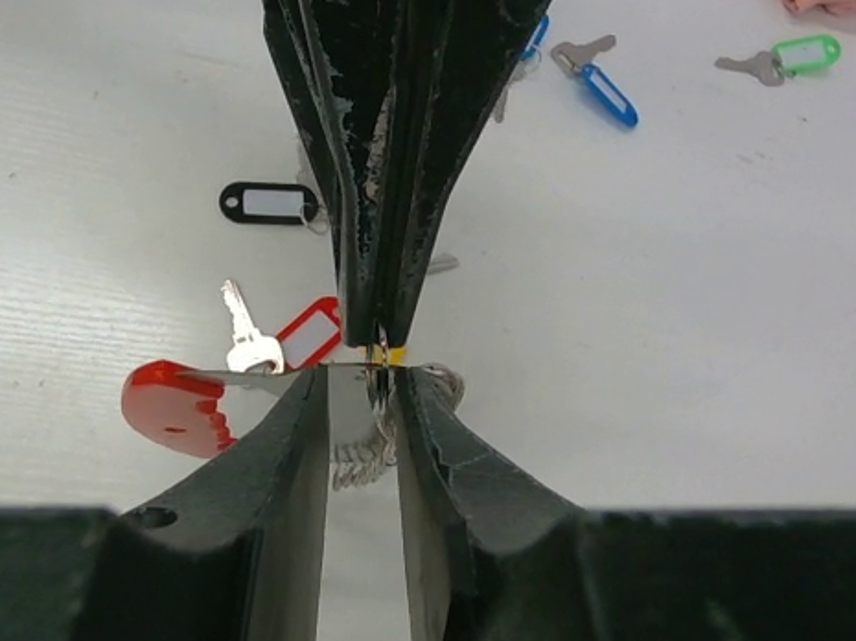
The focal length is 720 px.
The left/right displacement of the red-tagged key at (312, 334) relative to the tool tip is 26 mm to the left.
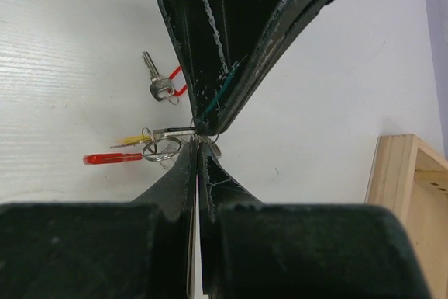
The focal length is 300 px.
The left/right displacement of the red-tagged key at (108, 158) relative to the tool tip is 84 mm to the left.
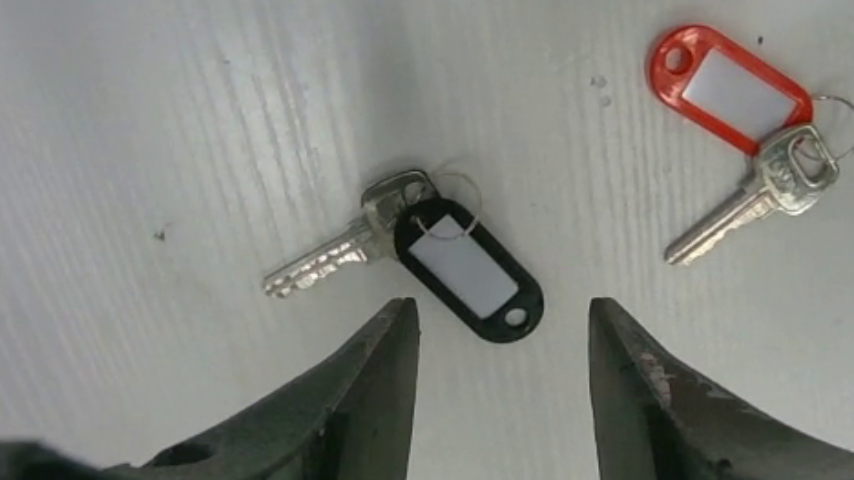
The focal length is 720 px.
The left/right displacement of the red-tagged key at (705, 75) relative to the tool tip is 53 mm to the right.
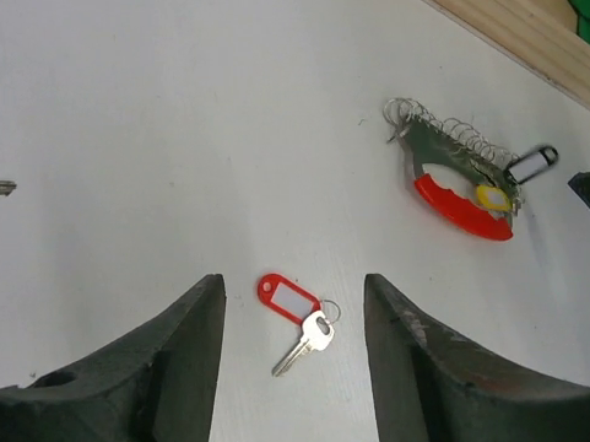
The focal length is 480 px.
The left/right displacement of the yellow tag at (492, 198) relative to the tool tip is 174 mm to the right.
